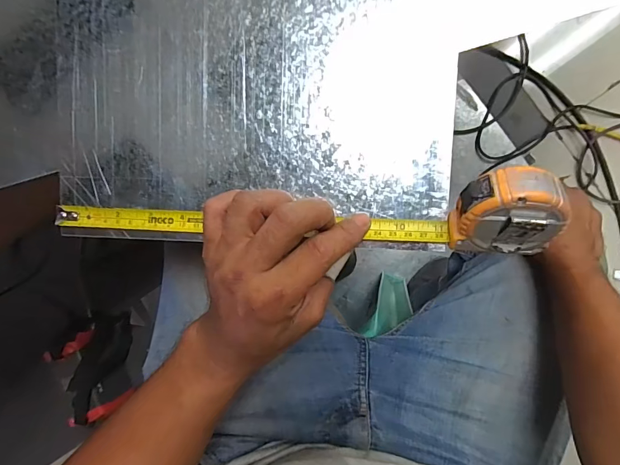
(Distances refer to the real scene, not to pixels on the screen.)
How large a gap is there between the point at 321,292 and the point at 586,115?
89.1 centimetres

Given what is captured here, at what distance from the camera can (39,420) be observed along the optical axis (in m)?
1.442

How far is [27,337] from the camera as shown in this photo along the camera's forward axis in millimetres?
1357

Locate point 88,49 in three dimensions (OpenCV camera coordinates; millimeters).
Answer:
(-162, -134, 273)

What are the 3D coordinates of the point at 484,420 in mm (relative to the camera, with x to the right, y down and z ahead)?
(181, 196, 388)

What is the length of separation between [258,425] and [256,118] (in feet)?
0.991

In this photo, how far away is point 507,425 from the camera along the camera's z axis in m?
0.384

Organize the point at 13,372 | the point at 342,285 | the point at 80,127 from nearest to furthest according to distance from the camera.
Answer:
the point at 80,127, the point at 342,285, the point at 13,372

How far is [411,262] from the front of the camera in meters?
0.908

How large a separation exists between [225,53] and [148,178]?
104mm

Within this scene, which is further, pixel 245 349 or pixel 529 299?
pixel 529 299

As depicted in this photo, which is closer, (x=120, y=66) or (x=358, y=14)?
(x=358, y=14)

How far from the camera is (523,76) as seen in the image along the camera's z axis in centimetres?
85.9

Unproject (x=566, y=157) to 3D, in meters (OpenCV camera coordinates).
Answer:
(0.583, -0.170, 0.851)

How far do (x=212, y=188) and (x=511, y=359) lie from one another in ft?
1.169

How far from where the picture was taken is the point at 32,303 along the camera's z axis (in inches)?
52.68

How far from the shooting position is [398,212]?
0.828 ft

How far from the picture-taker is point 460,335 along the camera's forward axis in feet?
1.395

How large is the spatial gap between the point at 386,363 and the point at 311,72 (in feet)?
1.037

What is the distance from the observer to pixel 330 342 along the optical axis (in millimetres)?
428

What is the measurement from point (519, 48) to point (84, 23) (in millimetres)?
900

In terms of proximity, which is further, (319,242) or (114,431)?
(114,431)

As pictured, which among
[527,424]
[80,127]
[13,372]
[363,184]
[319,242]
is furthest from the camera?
[13,372]
